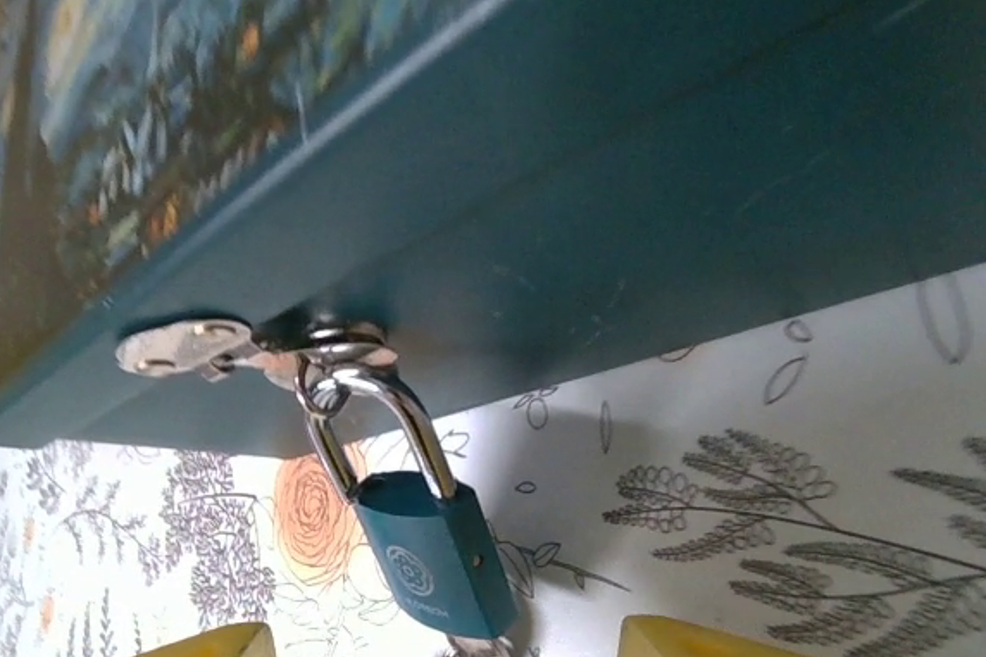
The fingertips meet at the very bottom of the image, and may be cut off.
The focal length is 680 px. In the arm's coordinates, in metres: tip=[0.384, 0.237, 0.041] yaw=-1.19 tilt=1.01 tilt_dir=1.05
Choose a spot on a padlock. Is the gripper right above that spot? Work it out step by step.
Padlock: pixel (424, 523)
Where the gripper would land: (562, 639)
Offset right in the image ≈ -0.004 m
Offset up in the image ≈ 0.018 m
Image right, in the arm's axes = (cos(yaw), sin(yaw)) = (cos(-1.19), sin(-1.19)) = (0.372, -0.928)
Image up, in the arm's axes = (-sin(yaw), cos(yaw)) = (0.928, 0.372)
Move = offset right · image right + offset up · image up = -0.004 · (0.372, -0.928) + 0.018 · (0.928, 0.372) = (0.015, 0.010) m
New position = tip + move = (0.384, 0.237) + (0.015, 0.010) = (0.399, 0.247) m
Distance to move = √(0.015² + 0.010²) = 0.018 m
Lined up (within 0.02 m)? 0.018 < 0.02, so yes
